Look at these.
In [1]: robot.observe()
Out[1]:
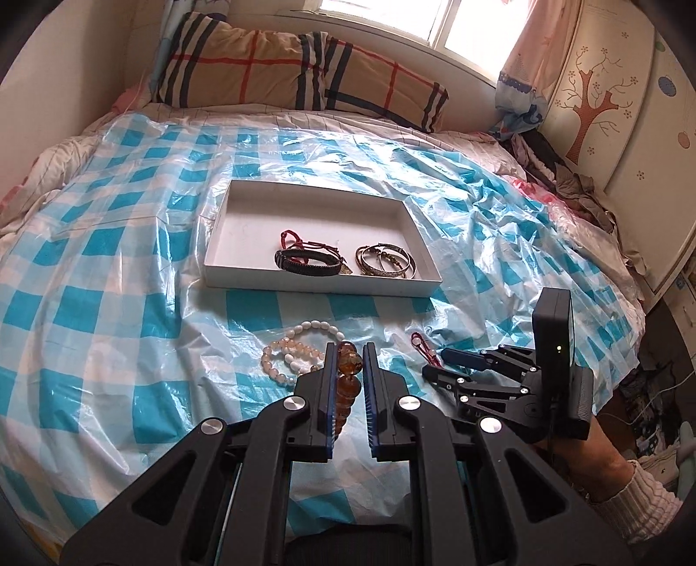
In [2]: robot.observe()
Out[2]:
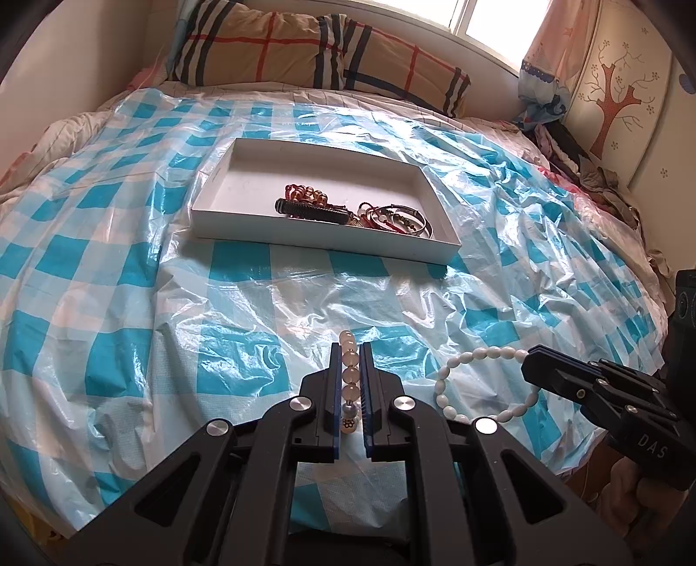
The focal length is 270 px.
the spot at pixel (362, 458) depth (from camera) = 4.6 inches
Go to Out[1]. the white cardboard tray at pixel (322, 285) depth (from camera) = 11.8 inches
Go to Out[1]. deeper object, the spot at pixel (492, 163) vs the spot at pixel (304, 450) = the spot at pixel (492, 163)
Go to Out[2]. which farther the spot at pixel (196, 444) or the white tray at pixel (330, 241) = the white tray at pixel (330, 241)
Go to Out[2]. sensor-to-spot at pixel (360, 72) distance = 30.4 inches
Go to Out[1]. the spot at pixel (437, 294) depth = 14.0 inches
